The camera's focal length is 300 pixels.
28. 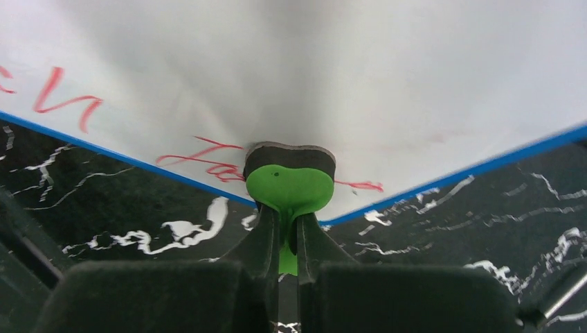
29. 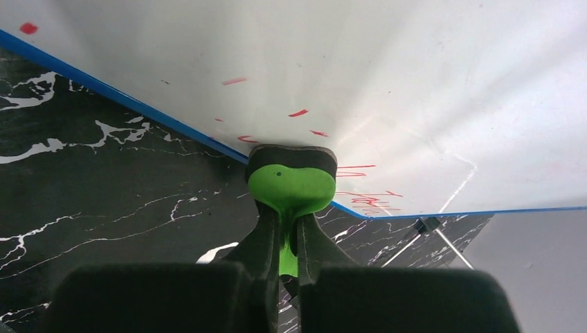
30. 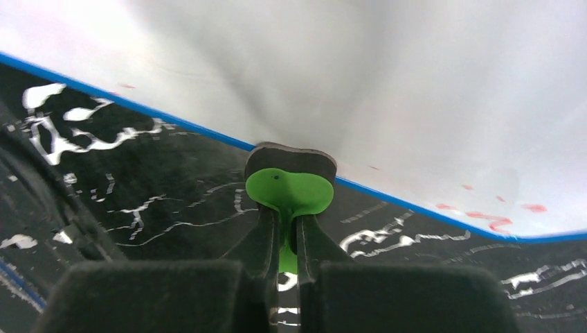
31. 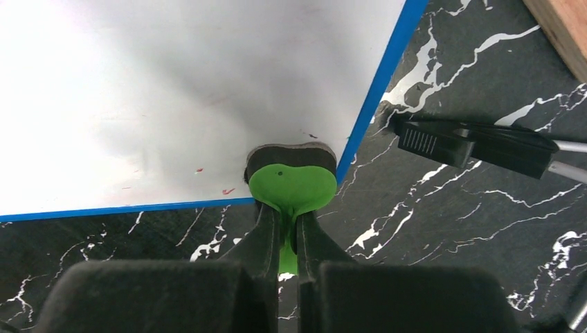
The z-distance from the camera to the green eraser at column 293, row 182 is 12 centimeters.
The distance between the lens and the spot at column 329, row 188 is 12 centimeters.
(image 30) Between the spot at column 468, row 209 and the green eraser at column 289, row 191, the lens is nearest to the green eraser at column 289, row 191.
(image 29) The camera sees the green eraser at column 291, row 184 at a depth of 12 centimeters.
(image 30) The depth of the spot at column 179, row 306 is 3 centimeters.
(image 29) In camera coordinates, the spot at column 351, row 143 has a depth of 12 centimeters.
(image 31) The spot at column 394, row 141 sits 16 centimeters from the camera.
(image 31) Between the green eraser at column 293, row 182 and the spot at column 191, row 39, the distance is 6 centimeters.
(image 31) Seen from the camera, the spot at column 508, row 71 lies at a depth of 15 centimeters.
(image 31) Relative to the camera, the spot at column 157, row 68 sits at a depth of 9 centimeters.
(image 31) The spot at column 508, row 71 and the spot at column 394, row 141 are 6 centimeters apart.
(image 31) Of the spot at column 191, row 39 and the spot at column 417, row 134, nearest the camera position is the spot at column 191, row 39.
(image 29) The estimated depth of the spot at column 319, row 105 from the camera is 10 centimeters.
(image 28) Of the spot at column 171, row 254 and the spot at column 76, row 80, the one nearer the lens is the spot at column 76, row 80.
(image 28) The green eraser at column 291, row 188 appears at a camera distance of 12 centimeters.
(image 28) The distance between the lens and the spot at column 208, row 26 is 9 centimeters.
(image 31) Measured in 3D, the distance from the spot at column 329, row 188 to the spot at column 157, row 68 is 7 centimeters.
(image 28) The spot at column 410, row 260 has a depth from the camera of 23 centimeters.
